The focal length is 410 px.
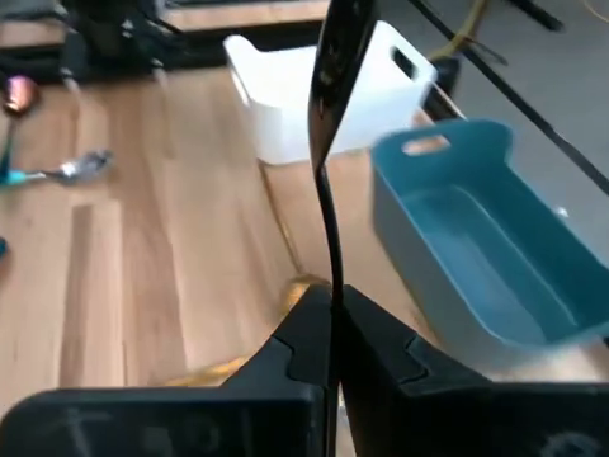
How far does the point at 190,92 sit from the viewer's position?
0.517 metres

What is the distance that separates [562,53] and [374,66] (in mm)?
2482

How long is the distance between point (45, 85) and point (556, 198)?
172.7 centimetres

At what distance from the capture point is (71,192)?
39.9 centimetres

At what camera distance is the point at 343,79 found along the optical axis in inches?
3.19

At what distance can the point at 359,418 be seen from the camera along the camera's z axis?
78 millimetres

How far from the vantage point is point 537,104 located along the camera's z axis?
203.4cm

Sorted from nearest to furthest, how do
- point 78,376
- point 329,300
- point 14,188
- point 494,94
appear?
point 329,300
point 78,376
point 14,188
point 494,94

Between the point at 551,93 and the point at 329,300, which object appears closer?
the point at 329,300

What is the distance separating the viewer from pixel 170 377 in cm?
29.2

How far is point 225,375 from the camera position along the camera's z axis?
0.294m

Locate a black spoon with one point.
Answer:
(325, 193)

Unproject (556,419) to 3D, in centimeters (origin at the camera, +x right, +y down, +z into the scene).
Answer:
(2.2, 1.7, 3.6)

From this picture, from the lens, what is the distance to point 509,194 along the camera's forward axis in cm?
37.9

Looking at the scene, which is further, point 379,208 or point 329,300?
point 379,208

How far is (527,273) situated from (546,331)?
0.053m

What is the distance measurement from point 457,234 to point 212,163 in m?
0.257

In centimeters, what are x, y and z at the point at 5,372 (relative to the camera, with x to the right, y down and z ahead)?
(-21.3, 10.2, 28.6)
